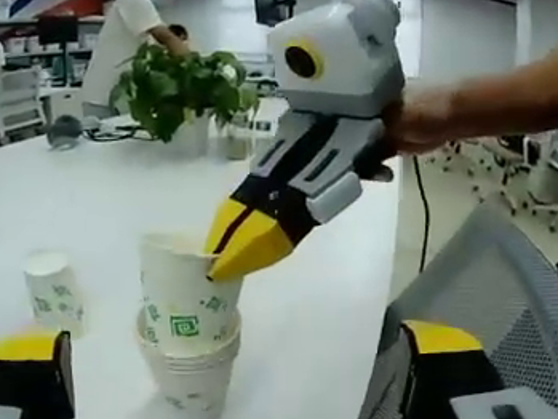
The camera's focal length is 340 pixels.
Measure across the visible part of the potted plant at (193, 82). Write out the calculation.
Physical span ≈ 28.9 cm
Endpoints: (151, 133), (219, 51)
Span in pixels = sqrt((219 - 151)^2 + (133 - 51)^2) = 107 px
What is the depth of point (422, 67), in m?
4.780
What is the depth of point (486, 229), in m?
0.266
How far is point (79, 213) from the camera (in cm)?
57.4
